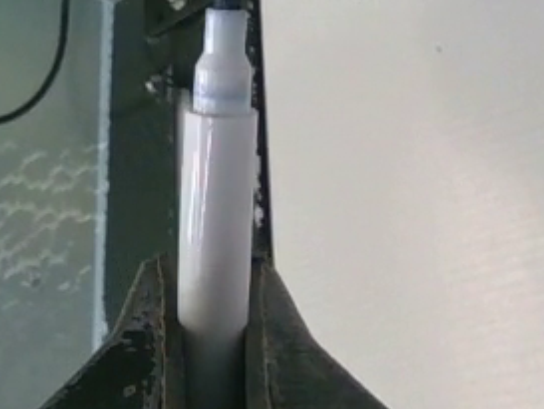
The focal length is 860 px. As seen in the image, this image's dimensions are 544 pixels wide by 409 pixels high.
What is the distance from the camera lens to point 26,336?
0.536 meters

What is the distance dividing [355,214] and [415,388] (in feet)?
0.277

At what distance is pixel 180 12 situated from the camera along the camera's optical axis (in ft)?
1.663

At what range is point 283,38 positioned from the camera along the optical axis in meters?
0.457

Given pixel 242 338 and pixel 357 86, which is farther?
pixel 357 86

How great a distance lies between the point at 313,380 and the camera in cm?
9.6

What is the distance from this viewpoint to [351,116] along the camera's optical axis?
41.3 cm

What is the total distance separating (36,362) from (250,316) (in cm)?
44.0

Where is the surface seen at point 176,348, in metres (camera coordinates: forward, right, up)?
(0.104, -0.012, -0.017)

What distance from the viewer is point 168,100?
1.646ft

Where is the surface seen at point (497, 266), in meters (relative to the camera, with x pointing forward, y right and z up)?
(0.344, 0.088, -0.024)

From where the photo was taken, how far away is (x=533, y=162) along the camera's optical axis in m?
0.346

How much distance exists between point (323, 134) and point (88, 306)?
0.597 ft

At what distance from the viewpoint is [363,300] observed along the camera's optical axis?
0.381m

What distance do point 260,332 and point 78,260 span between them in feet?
1.400

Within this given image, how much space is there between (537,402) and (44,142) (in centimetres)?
37.9

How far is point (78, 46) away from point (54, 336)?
199 millimetres

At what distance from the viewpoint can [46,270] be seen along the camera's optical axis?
54.1cm

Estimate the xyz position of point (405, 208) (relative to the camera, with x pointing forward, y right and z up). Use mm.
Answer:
(380, 58, -2)
